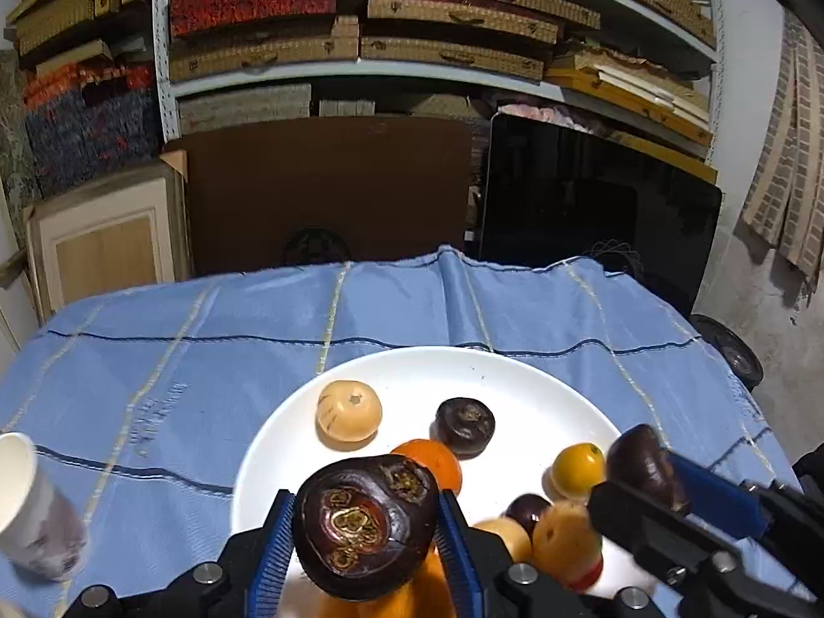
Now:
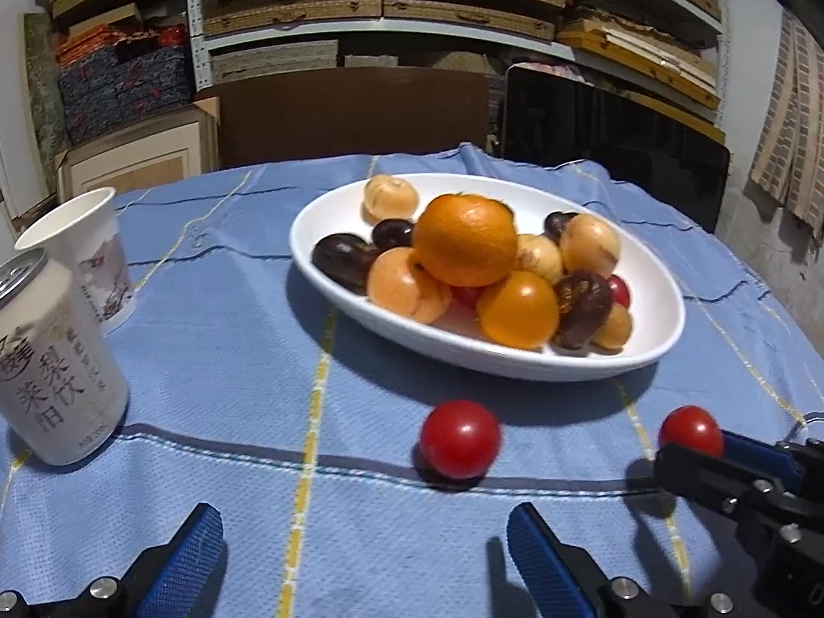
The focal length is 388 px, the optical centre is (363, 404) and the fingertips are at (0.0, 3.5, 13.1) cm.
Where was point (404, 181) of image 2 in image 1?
[364, 387]
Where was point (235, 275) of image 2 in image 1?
[179, 518]
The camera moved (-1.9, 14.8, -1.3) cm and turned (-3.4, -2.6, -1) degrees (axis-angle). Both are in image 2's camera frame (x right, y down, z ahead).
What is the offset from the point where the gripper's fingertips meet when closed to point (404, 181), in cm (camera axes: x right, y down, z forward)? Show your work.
In image 1: (364, 387)
Lens distortion: too large to triangulate
Estimated depth ≈ 26.1 cm
Right of the camera ≈ 3.1 cm
Down from the camera ≈ -17.1 cm
Offset = (right, down, depth) - fingertips = (3.1, -17.1, 26.1) - (0.0, 3.5, 13.1) = (3.1, -20.6, 13.0) cm
Would the fingertips close on that exact spot? no
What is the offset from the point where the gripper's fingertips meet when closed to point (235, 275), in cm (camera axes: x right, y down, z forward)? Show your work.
In image 1: (179, 518)
Lens distortion: too large to triangulate
Estimated depth ≈ 24.2 cm
Right of the camera ≈ -8.6 cm
Down from the camera ≈ -8.8 cm
Offset = (right, down, depth) - fingertips = (-8.6, -8.8, 24.2) - (0.0, 3.5, 13.1) = (-8.6, -12.3, 11.1) cm
Would the fingertips close on that exact spot? no
